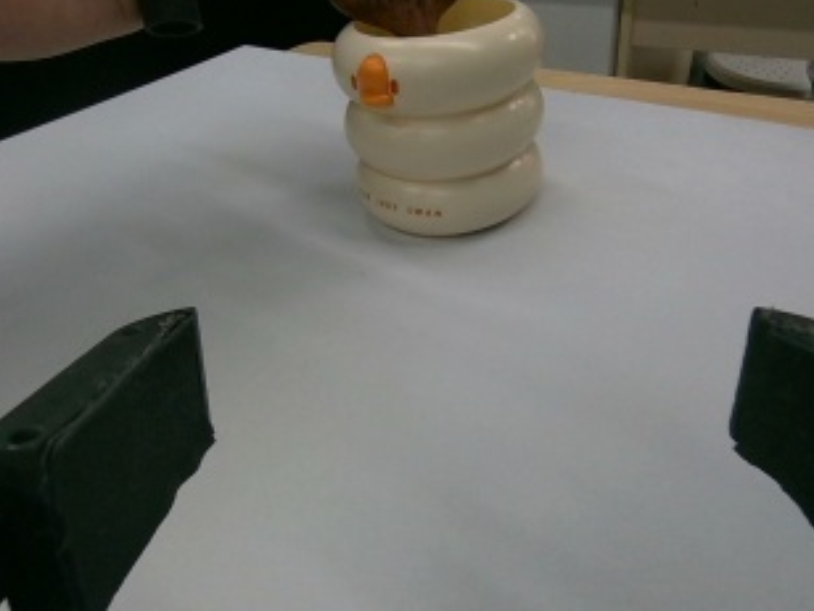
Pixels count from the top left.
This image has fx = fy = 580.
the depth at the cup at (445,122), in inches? About 10.3 in from the camera.
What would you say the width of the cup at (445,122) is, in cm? 9.8 cm wide.
